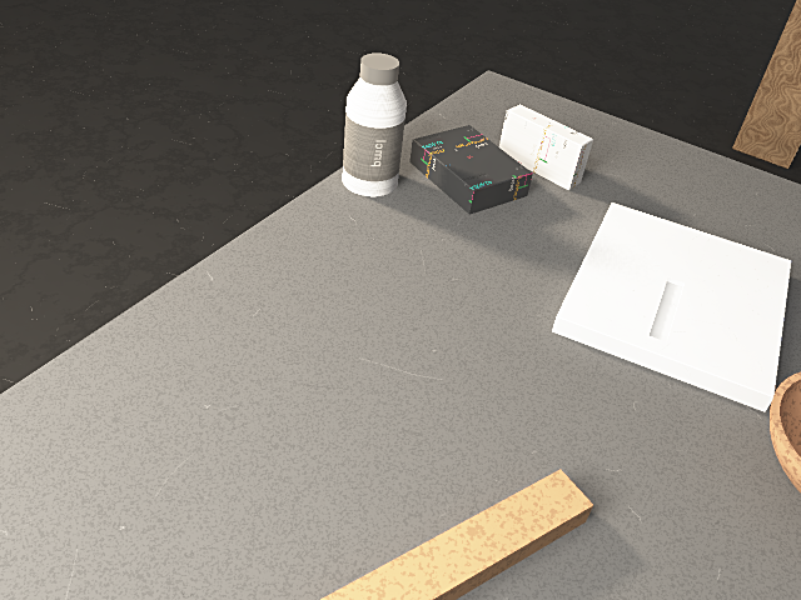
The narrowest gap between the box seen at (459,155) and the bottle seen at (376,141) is 0.024 metres.
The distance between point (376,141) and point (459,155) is 0.088 metres.
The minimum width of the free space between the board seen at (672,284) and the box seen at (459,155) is 0.070 metres.
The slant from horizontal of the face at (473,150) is 0 deg.
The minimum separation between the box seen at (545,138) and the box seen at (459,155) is 0.021 metres.
